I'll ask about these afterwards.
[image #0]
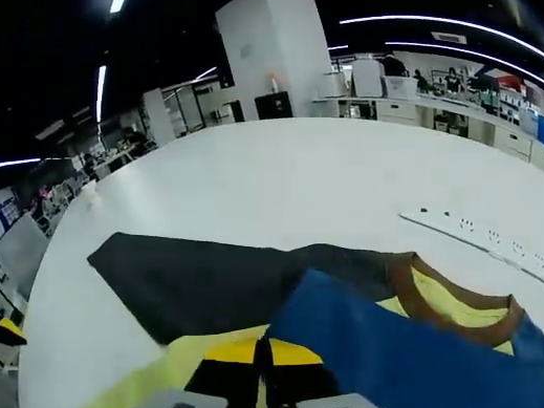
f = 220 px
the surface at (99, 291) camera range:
0.212 m
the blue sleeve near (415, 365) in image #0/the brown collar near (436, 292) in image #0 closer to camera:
the blue sleeve
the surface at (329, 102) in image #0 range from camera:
2.626 m
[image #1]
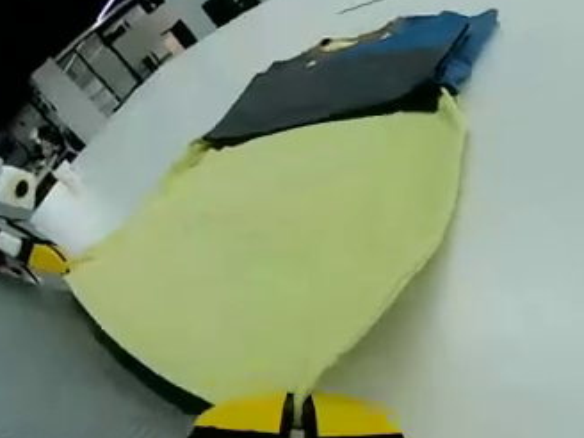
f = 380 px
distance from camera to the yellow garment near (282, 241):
0.200 m
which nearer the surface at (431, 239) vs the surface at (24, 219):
the surface at (431, 239)
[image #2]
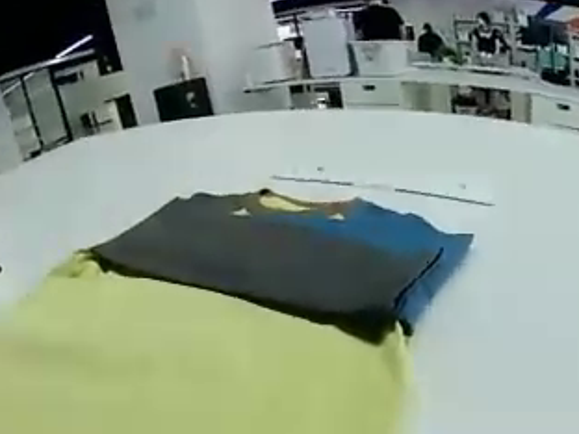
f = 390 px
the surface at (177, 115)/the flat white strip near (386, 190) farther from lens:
the surface at (177, 115)
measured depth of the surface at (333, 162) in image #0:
0.420 m
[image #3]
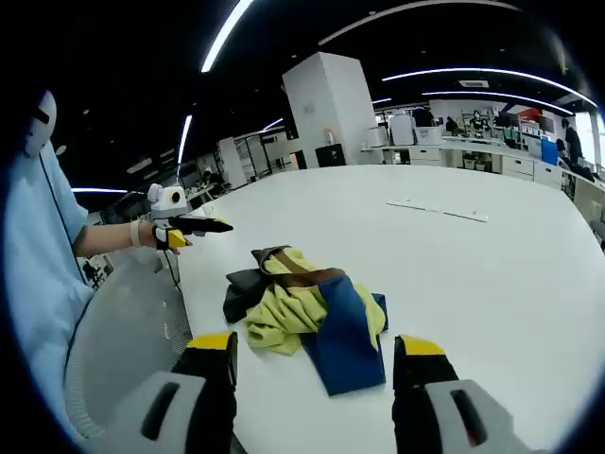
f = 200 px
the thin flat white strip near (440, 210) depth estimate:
0.429 m
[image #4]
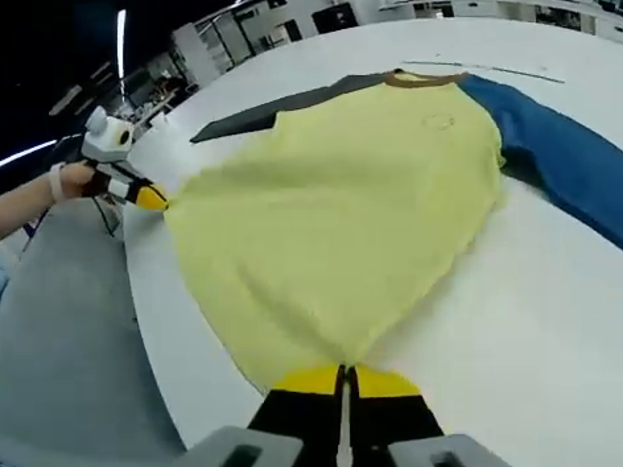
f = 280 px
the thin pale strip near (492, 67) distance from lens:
0.304 m
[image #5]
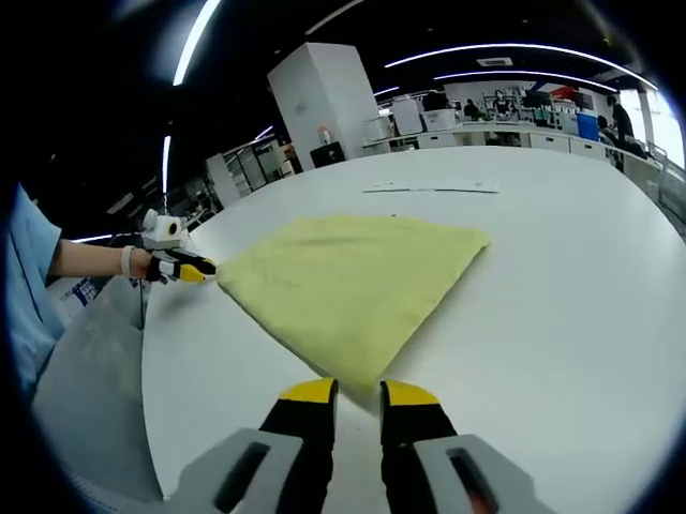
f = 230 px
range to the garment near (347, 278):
0.226 m
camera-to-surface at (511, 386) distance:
0.096 m
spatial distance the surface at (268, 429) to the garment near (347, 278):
0.173 m
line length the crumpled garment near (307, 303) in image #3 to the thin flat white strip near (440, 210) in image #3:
0.417 m
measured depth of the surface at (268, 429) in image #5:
0.063 m
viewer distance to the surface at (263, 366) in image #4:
0.150 m
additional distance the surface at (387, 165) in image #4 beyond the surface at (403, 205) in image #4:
0.032 m
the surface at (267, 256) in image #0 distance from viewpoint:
0.215 m
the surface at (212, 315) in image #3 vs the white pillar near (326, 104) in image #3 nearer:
the surface at (212, 315) in image #3
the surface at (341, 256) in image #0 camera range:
0.189 m
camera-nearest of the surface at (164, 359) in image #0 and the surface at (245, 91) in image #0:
the surface at (164, 359) in image #0
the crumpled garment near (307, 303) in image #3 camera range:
0.222 m
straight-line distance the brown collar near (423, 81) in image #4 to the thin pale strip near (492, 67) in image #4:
0.130 m
